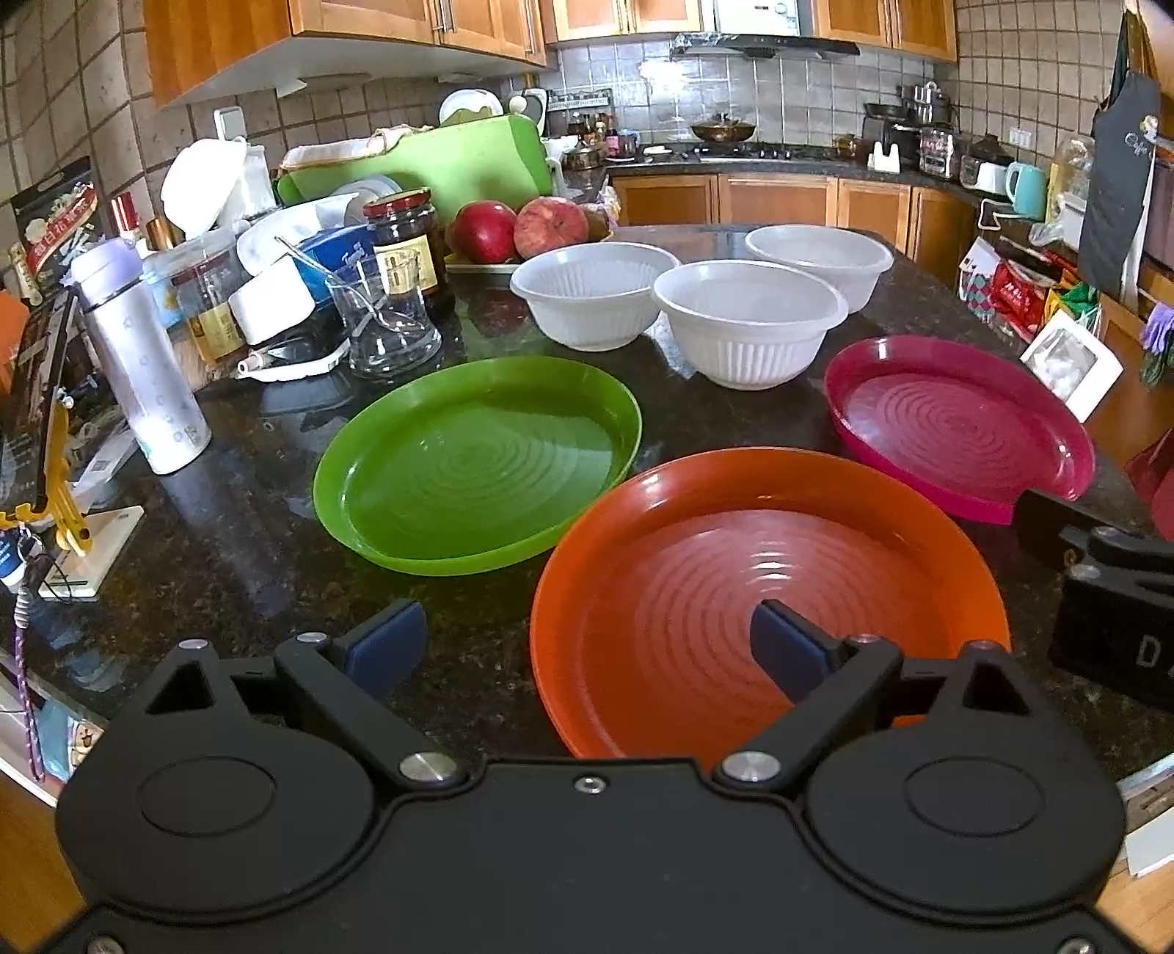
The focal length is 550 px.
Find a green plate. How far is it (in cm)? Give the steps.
Location: (478, 463)
Edges: (319, 520), (640, 413)
Apparent size = sqrt((640 - 319)^2 + (520 - 413)^2) = 338 px
Actual size ≈ 17.7 cm
Depth = focal length * actual size / apparent size = 550 * 17.7 / 338 = 28.8 cm
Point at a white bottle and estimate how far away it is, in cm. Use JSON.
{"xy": [144, 360], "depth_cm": 29.7}
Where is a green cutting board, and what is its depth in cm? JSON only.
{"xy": [441, 162], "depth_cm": 62.8}
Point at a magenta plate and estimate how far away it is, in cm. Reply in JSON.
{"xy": [954, 426], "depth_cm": 28.5}
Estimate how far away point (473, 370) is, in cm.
35.8
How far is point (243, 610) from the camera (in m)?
0.232
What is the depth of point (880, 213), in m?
2.150
